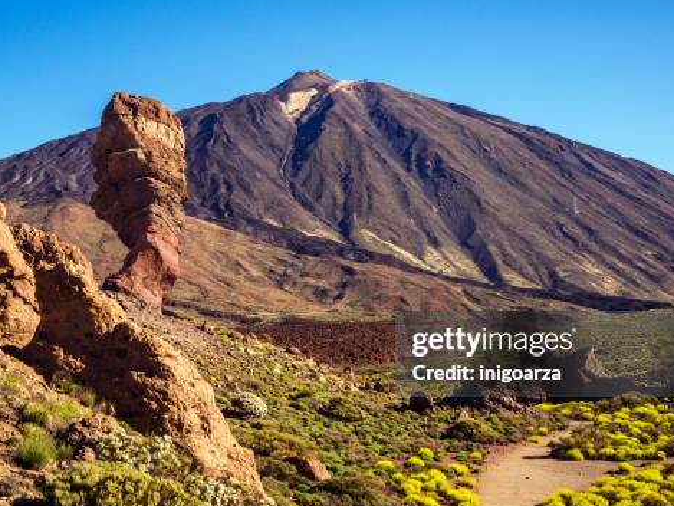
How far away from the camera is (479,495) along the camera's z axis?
25438 mm

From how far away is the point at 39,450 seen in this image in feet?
32.4

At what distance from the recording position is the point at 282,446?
22544 millimetres

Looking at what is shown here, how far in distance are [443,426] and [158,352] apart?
84.0 ft

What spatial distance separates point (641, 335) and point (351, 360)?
29226mm

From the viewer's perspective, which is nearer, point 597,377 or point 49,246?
point 49,246

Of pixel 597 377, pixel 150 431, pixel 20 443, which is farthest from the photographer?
pixel 597 377

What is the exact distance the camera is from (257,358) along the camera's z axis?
38431 millimetres

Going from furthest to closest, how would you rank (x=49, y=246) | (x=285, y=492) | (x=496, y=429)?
(x=496, y=429) → (x=49, y=246) → (x=285, y=492)

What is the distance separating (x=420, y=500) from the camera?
22.3 m

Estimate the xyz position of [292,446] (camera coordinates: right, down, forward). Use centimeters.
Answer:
(-145, 627, 2310)

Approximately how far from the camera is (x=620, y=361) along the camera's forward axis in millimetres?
59204

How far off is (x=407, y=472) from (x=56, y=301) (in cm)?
1602

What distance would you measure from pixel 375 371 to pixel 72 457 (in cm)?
4722

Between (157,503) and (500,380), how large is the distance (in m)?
42.0

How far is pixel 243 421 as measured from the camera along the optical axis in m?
25.8

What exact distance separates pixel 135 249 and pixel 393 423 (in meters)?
16.6

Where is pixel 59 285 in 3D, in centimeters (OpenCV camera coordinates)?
(-602, 70, 1530)

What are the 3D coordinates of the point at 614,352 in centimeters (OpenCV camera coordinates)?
(2422, 873, 6308)

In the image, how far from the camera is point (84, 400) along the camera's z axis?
1301cm

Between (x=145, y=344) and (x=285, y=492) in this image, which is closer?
(x=145, y=344)

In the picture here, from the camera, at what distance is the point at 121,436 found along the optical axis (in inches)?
441

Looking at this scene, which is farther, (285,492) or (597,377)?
(597,377)
